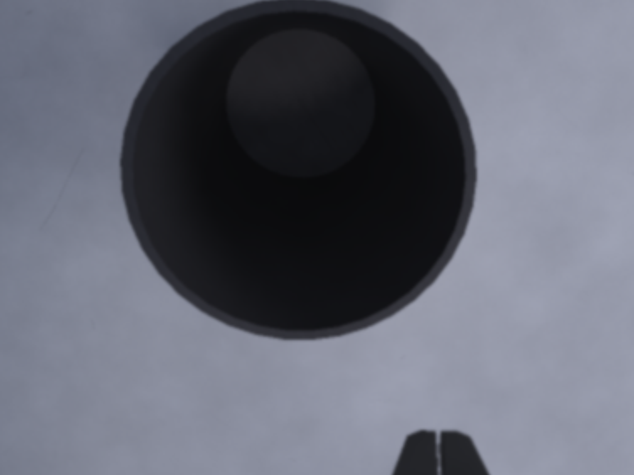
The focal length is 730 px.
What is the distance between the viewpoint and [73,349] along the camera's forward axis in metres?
0.334

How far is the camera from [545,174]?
1.016ft

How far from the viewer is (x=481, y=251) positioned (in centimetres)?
32.2

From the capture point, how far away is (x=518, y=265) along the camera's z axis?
32.5 cm

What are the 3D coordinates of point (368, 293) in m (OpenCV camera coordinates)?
(0.015, 0.017, 0.216)

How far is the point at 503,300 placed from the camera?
331 mm

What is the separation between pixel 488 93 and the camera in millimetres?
297

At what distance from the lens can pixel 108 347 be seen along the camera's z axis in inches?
13.15

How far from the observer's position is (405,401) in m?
0.348

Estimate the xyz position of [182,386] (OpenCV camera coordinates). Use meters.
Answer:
(-0.061, 0.069, 0.342)
